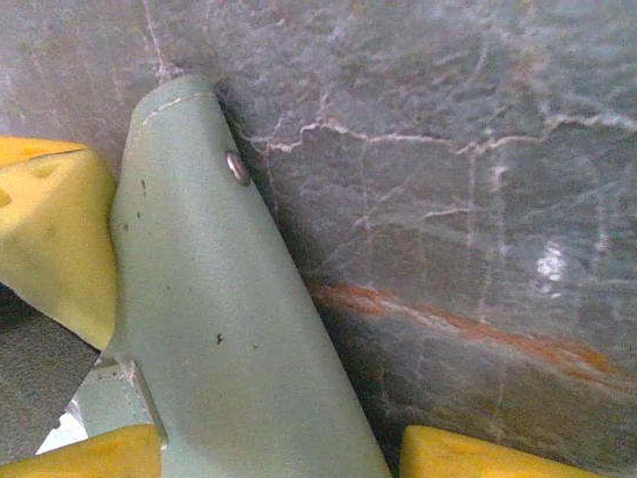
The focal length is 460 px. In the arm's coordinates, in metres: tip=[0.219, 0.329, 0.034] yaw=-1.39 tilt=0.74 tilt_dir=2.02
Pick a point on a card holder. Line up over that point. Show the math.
Card holder: at (238, 348)
Going straight down, the gripper lands at: (280, 445)
Offset right in the picture: about -0.005 m
Offset up in the picture: about 0.028 m
Picture right, in the arm's axes = (cos(yaw), sin(yaw)) = (cos(-1.39), sin(-1.39)) = (0.180, -0.984)
Picture up, in the arm's axes = (-sin(yaw), cos(yaw)) = (0.984, 0.180)
Move = offset right * picture right + offset up * picture up = -0.005 * (0.180, -0.984) + 0.028 * (0.984, 0.180) = (0.027, 0.010) m
New position = tip + move = (0.219, 0.329) + (0.027, 0.010) = (0.246, 0.339) m
Distance to move = sqrt(0.027^2 + 0.010^2) = 0.029 m
Lined up before the move (within 0.02 m)? 0.029 >= 0.02, so no
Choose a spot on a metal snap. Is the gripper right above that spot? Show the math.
Metal snap: at (237, 165)
Going straight down, the gripper lands at: (280, 445)
Offset right in the picture: about -0.016 m
Offset up in the picture: about 0.054 m
Picture right, in the arm's axes = (cos(yaw), sin(yaw)) = (cos(-1.39), sin(-1.39)) = (0.180, -0.984)
Picture up, in the arm's axes = (-sin(yaw), cos(yaw)) = (0.984, 0.180)
Move = offset right * picture right + offset up * picture up = -0.016 * (0.180, -0.984) + 0.054 * (0.984, 0.180) = (0.050, 0.025) m
New position = tip + move = (0.219, 0.329) + (0.050, 0.025) = (0.269, 0.354) m
Distance to move = sqrt(0.050^2 + 0.025^2) = 0.056 m
Lined up (within 0.02 m)? 0.056 >= 0.02, so no
